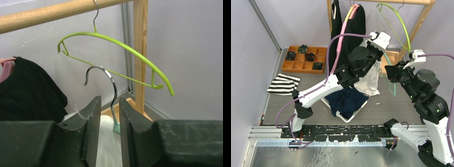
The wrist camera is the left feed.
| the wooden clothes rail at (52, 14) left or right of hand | Left |
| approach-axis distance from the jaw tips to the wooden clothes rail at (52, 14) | 19.6 centimeters |
